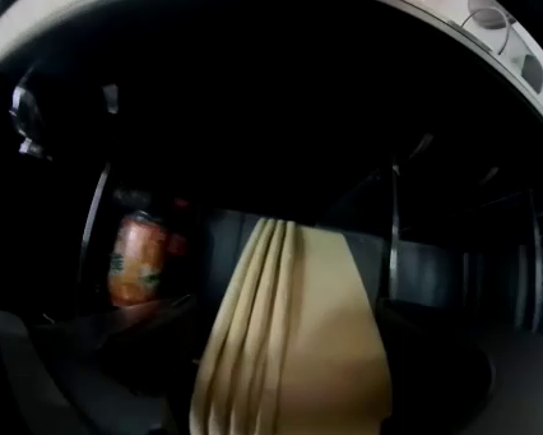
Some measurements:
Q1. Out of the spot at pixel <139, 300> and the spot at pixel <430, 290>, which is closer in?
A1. spot at pixel <139, 300>

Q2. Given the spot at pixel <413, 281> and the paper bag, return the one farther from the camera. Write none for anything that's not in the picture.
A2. none

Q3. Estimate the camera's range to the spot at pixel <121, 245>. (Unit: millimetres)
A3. 187

